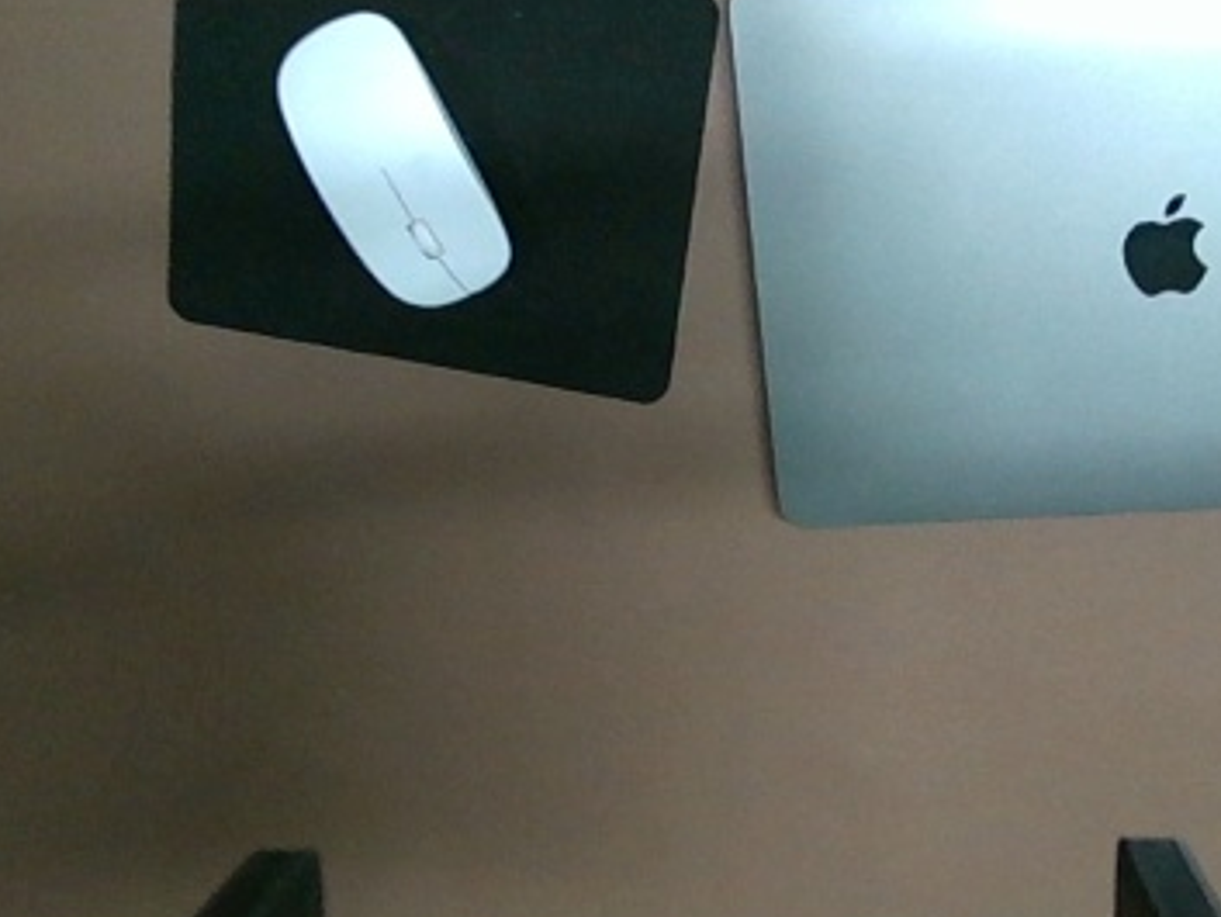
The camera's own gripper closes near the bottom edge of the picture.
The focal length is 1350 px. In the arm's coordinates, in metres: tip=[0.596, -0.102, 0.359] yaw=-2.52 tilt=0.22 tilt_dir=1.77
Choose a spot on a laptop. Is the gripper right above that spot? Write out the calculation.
Laptop: pixel (1205, 223)
Spot straight below the gripper: (871, 257)
Error right in the image ≈ 0.123 m
Error up in the image ≈ 0.013 m
Image right, in the arm's axes = (cos(yaw), sin(yaw)) = (cos(-2.52), sin(-2.52)) = (-0.813, -0.582)
Image up, in the arm's axes = (-sin(yaw), cos(yaw)) = (0.582, -0.813)
Move = error right · image right + error up · image up = 0.123 · (-0.813, -0.582) + 0.013 · (0.582, -0.813) = (-0.092, -0.082) m
Goal = tip + move = (0.596, -0.102) + (-0.092, -0.082) = (0.504, -0.184) m
Distance to move = √((-0.092)² + (-0.082)²) = 0.123 m
Lined up (within 0.02 m)? 0.123 ≥ 0.02, so no
